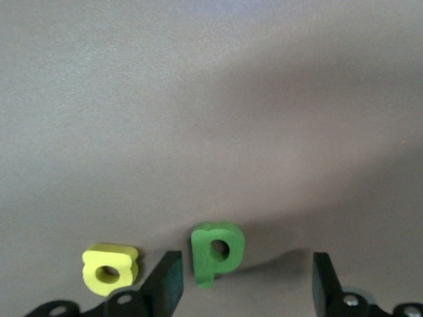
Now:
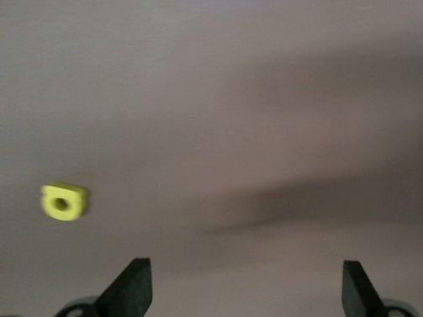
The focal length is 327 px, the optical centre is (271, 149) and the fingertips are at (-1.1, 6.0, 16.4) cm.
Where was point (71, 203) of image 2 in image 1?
[119, 270]
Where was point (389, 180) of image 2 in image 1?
out of view
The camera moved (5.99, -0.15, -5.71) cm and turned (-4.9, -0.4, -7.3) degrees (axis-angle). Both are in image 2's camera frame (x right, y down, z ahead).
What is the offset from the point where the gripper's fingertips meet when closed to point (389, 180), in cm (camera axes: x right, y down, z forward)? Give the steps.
Same point in image 1: out of view, so can't triangulate
Depth ≈ 21.0 cm
Right of the camera = (x - centre x) · depth / focal length = (389 - 271) · 21.0 / 327 = 7.6 cm
Down from the camera = (y - centre y) · depth / focal length = (180 - 149) · 21.0 / 327 = 2.0 cm
From the fingertips = (right, down, depth) - fingertips = (7.6, 2.0, 21.0) - (-1.1, 6.0, 16.4) = (8.7, -4.0, 4.6) cm
Would the fingertips close on that exact spot? no
